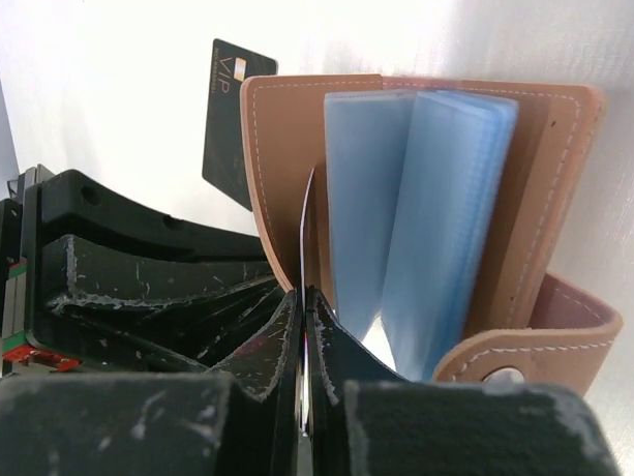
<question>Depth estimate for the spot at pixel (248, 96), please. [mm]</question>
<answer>139 mm</answer>
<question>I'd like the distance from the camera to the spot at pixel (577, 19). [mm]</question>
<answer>117 mm</answer>
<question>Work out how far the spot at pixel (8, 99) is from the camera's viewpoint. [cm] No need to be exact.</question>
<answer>53 cm</answer>
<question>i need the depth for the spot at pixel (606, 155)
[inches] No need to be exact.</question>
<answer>5 in</answer>
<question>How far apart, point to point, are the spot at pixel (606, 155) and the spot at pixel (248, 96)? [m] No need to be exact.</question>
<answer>0.11 m</answer>
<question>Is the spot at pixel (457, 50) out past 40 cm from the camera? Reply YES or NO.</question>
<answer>NO</answer>
